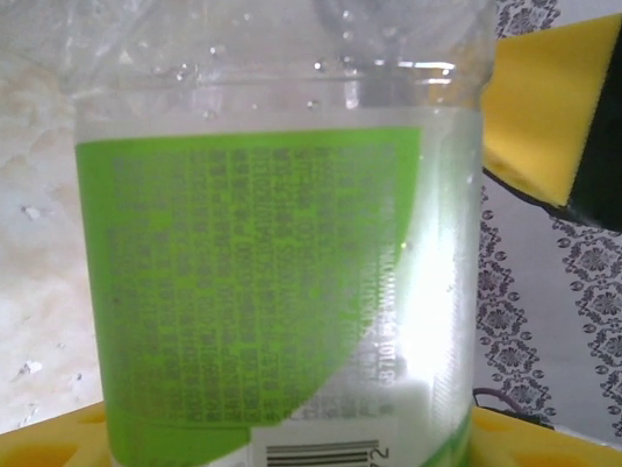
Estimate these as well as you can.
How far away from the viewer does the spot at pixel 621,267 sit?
about 22 inches

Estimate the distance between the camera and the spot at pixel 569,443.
about 3 inches

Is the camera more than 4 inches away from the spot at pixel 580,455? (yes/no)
no

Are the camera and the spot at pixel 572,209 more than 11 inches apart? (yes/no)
no

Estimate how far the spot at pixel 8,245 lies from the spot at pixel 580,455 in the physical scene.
about 10 inches

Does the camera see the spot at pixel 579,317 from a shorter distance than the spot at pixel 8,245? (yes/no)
no

